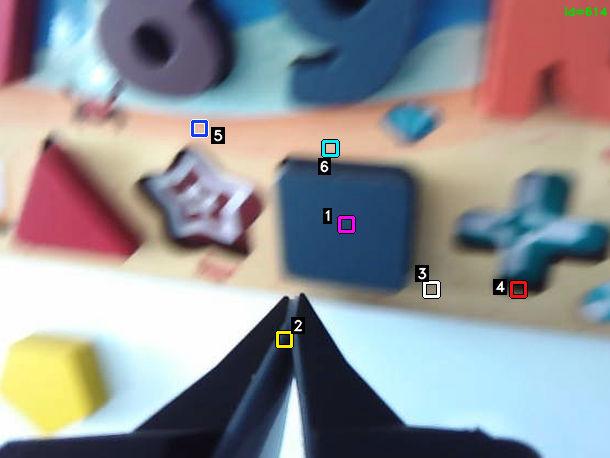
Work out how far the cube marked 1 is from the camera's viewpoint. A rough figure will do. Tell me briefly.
Looking through the camera, the cube marked 1 is about 13 centimetres away.
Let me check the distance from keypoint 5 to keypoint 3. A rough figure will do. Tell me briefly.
Going straight from keypoint 5 to keypoint 3 covers 8 centimetres.
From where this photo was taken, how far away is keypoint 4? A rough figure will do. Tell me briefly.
Keypoint 4 has a depth from the camera of 14 centimetres.
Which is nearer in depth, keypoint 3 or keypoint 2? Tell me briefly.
Out of keypoint 3 and keypoint 2, closest to the camera is keypoint 2.
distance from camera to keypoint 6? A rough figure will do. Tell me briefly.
Keypoint 6 is at a depth of 12 centimetres.
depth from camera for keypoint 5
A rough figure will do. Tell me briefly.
Keypoint 5 appears at a camera distance of 13 centimetres.
